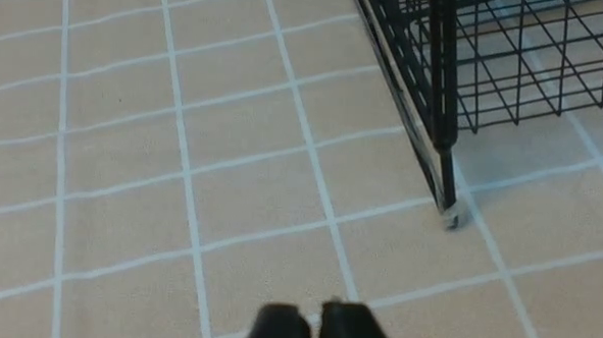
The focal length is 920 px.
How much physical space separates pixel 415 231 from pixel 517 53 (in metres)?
0.093

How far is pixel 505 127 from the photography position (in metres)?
0.352

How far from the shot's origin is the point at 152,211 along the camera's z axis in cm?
34.5

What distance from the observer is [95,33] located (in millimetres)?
434

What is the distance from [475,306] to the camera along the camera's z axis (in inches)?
11.66

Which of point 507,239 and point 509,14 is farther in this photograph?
point 509,14

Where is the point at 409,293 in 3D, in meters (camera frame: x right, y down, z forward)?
(0.035, 0.041, 0.303)

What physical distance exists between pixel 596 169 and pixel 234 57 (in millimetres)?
163

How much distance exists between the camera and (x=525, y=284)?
0.983 ft

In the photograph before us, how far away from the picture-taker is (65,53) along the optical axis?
0.424 metres

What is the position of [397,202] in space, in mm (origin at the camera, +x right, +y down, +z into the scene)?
(35, 12, 333)

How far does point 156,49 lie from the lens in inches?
16.46

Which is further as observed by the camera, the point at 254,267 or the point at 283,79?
the point at 283,79

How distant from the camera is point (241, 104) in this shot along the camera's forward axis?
0.383m

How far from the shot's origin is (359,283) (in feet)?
1.013

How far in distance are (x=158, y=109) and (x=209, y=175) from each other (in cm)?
4.9

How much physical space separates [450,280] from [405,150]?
0.213ft

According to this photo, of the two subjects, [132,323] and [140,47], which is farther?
[140,47]

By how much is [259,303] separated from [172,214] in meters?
0.056

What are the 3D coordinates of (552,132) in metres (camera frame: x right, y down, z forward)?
(0.094, -0.014, 0.347)

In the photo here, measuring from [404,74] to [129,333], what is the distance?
0.133 meters
